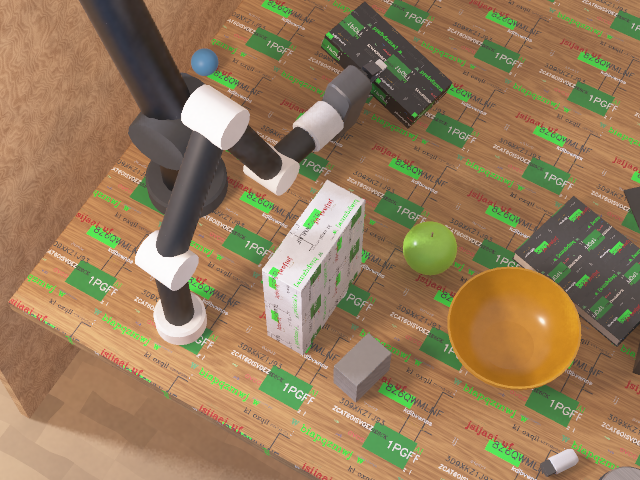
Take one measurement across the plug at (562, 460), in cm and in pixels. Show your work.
Physical size: about 4.8 cm
Edges: (543, 471), (575, 454)
Size in the image = sqrt((575 - 543)^2 + (471 - 454)^2) = 36 px
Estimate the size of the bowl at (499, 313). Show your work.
Physical size: about 17.7 cm
Edges: (467, 281), (559, 374)
Size in the image = sqrt((559 - 467)^2 + (374 - 281)^2) = 131 px
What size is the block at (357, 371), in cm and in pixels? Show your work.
Physical size: about 8.3 cm
Edges: (340, 388), (383, 346)
Size in the image = sqrt((383 - 340)^2 + (388 - 346)^2) = 60 px
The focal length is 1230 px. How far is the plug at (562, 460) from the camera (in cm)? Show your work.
Depth = focal length * physical size / size in the image = 1230 * 4.8 / 36 = 164.0 cm
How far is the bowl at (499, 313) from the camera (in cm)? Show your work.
Depth = focal length * physical size / size in the image = 1230 * 17.7 / 131 = 166.2 cm
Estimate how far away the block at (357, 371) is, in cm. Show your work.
Depth = focal length * physical size / size in the image = 1230 * 8.3 / 60 = 170.2 cm
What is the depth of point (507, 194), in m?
1.839
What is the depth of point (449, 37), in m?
1.977
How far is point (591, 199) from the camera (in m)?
1.835
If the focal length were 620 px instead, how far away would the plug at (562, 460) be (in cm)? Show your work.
Depth = focal length * physical size / size in the image = 620 * 4.8 / 36 = 82.7 cm
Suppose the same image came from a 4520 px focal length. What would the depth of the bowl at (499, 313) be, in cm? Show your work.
Depth = focal length * physical size / size in the image = 4520 * 17.7 / 131 = 610.7 cm
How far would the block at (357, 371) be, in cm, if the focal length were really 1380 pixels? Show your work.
Depth = focal length * physical size / size in the image = 1380 * 8.3 / 60 = 190.9 cm
